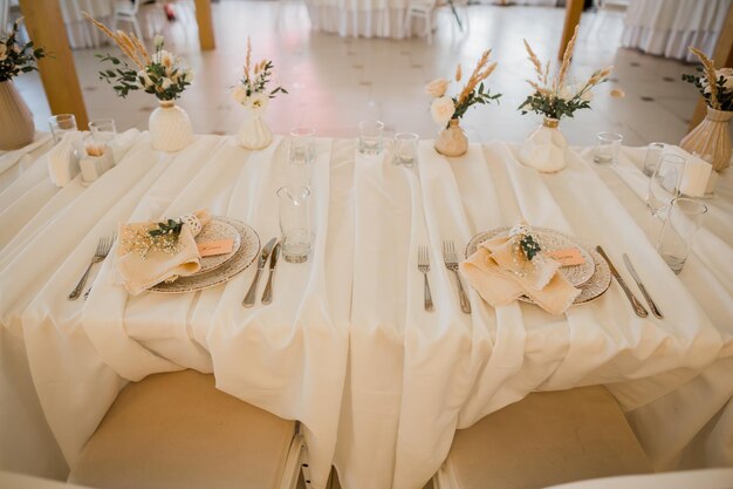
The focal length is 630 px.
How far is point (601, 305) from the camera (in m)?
1.165
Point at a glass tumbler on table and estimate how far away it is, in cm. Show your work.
Pixel: (294, 223)
Endpoints: (293, 187), (296, 262)
Size in the image = sqrt((296 - 293)^2 + (262 - 187)^2) = 75 px
True size: about 15.2 cm
Distance from the camera = focal length * true size / size in the image = 630 * 15.2 / 75 = 127.7 cm
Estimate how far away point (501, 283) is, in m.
1.170
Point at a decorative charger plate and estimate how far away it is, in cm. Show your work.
Pixel: (587, 252)
Endpoints: (481, 232), (610, 279)
Size in the image = sqrt((610 - 481)^2 + (279 - 232)^2) = 137 px
True size: about 26.2 cm
Distance from the camera = focal length * true size / size in the image = 630 * 26.2 / 137 = 120.5 cm
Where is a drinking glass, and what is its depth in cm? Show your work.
Pixel: (679, 231)
Endpoints: (670, 267), (690, 198)
Size in the image = sqrt((690 - 670)^2 + (267 - 198)^2) = 72 px
True size: about 14.7 cm
Distance from the camera = focal length * true size / size in the image = 630 * 14.7 / 72 = 128.6 cm
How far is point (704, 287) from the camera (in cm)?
122.4
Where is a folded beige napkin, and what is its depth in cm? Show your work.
Pixel: (518, 276)
Endpoints: (466, 259), (576, 296)
Size in the image = sqrt((576 - 466)^2 + (296 - 259)^2) = 116 px
True size: about 21.5 cm
Distance from the camera = focal length * true size / size in the image = 630 * 21.5 / 116 = 116.8 cm
